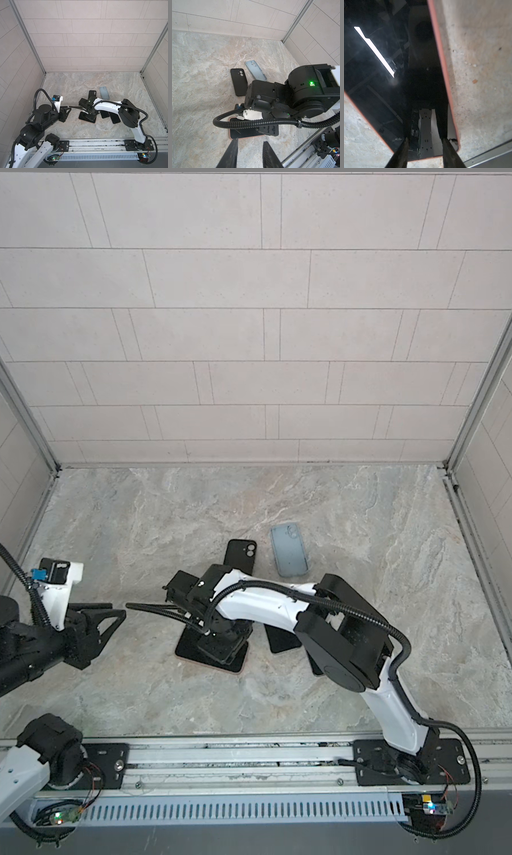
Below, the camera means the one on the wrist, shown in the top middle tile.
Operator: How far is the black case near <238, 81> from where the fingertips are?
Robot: 0.387 meters
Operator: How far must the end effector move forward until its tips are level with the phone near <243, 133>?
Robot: 0.188 meters
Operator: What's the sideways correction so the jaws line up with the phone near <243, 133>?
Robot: 0.020 meters to the left
